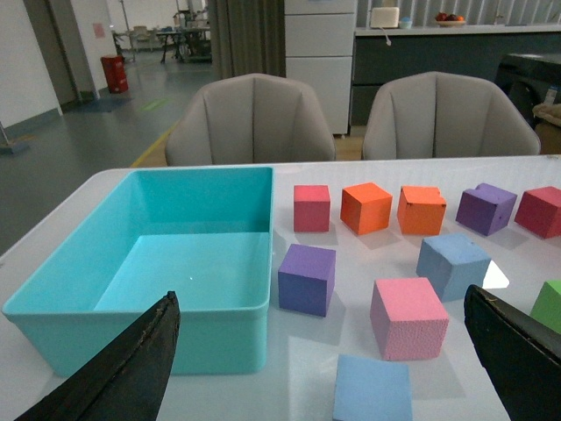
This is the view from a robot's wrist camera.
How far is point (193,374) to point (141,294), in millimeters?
~157 millimeters
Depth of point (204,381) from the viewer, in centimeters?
Point (204,381) sits about 36 centimeters away.
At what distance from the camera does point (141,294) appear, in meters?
Looks like 0.47 meters.
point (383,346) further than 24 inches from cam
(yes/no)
no
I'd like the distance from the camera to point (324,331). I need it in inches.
The depth is 16 inches.
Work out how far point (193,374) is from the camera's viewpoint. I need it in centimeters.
That's 36 centimeters.
